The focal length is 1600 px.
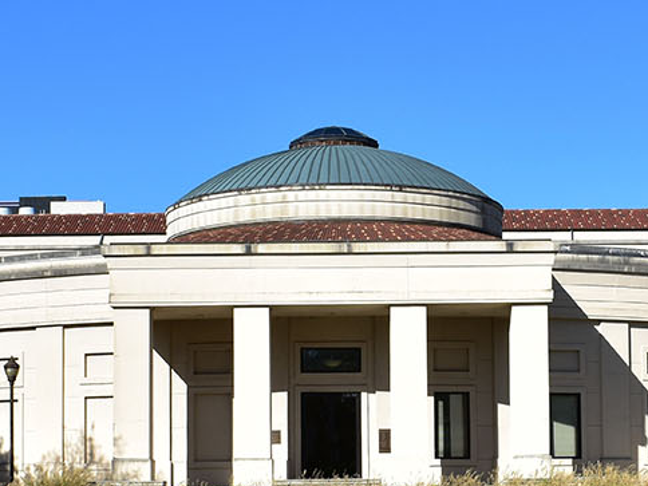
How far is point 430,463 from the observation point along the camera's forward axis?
114 feet

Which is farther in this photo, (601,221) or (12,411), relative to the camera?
(601,221)

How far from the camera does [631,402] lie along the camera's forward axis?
39257mm

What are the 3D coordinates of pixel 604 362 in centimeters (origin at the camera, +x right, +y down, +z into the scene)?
(682, 290, 3893)

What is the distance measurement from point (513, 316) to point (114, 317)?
349 inches

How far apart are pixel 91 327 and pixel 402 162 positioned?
11.7 meters

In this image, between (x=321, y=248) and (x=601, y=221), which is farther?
(x=601, y=221)

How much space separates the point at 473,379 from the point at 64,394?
32.7 feet

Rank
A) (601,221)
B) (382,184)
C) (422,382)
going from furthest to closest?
(601,221), (382,184), (422,382)

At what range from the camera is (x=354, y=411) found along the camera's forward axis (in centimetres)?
3833

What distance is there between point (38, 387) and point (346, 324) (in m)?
7.84

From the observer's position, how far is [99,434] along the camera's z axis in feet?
128

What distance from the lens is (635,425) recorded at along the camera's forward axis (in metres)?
39.1

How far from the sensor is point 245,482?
34.1 meters

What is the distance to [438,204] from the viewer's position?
4418cm

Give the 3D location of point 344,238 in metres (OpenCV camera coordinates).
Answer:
(0.50, -0.10, 38.19)

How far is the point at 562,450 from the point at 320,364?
6208 millimetres

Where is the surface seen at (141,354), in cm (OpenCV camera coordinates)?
(-404, 245, 3538)

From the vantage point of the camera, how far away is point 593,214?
215 feet

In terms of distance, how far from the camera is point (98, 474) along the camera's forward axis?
37.1 m

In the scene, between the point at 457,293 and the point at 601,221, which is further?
the point at 601,221

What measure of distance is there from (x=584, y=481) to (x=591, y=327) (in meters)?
9.98

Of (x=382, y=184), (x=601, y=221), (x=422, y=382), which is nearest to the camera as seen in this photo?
(x=422, y=382)
